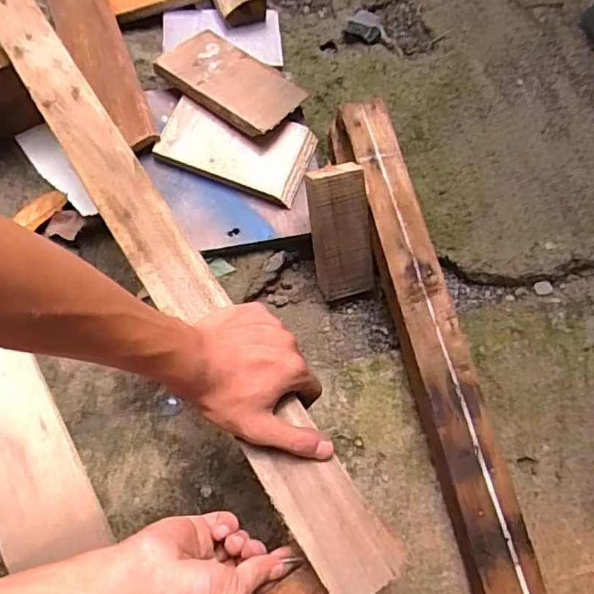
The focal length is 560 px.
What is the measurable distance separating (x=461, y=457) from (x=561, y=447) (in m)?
0.144

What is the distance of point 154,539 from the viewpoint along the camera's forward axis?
374 mm

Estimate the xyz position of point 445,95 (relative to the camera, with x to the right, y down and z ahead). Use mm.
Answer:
(215, -294, 825)

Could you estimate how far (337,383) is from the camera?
64.7 cm

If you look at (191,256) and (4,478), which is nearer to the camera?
(191,256)

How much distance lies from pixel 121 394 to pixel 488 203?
1.743ft

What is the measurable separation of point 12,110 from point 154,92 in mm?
185

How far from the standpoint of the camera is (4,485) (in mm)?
572

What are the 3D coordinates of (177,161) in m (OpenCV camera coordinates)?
(-0.153, -0.173, 0.705)

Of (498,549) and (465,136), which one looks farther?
(465,136)

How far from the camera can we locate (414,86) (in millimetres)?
816

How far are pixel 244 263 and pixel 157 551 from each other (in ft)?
1.296

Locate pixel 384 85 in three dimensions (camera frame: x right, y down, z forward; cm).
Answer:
(12.7, -30.6, 81.6)

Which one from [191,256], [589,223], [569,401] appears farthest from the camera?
[589,223]

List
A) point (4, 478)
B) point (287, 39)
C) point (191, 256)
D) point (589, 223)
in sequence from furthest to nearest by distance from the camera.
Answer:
point (287, 39) → point (589, 223) → point (4, 478) → point (191, 256)

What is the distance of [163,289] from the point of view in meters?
0.482

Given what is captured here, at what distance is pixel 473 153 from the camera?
78.3 cm

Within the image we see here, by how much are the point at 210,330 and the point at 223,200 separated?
303mm

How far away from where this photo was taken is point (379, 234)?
652 mm

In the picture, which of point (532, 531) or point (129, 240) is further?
point (532, 531)

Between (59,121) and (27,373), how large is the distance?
278 mm

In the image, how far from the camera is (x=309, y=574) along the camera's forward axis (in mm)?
434

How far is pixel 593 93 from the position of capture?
33.10 inches
